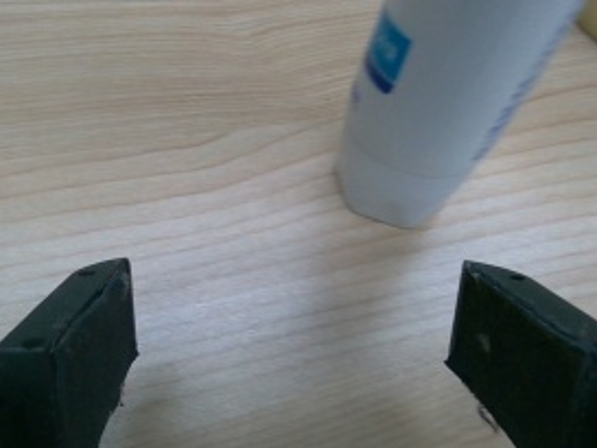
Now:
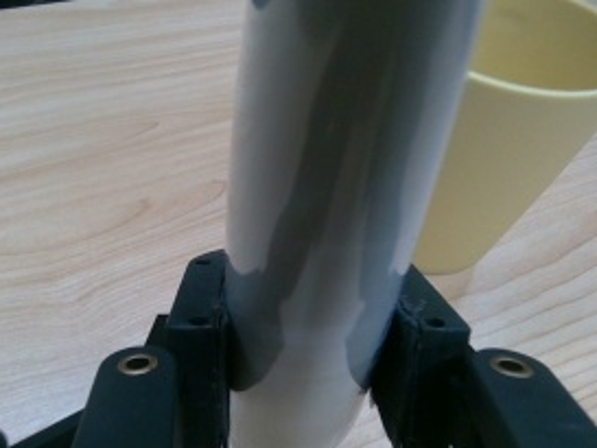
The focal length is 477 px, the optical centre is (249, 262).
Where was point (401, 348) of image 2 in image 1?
on the gripper
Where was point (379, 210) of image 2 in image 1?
moved
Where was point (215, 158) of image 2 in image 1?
out of view
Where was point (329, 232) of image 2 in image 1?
moved
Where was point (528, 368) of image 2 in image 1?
on the gripper
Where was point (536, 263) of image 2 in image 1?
out of view
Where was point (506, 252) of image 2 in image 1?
out of view
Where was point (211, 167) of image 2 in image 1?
out of view
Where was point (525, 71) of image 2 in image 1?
out of view
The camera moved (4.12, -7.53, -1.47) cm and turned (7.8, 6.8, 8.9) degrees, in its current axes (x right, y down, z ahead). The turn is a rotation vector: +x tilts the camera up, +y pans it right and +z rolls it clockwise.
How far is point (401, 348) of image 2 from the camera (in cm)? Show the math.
In image 1: it moves with the camera, so can't triangulate
Depth ≈ 8.1 cm
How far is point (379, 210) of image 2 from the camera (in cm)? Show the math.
In image 1: it moved, so can't triangulate
Depth ≈ 6.3 cm
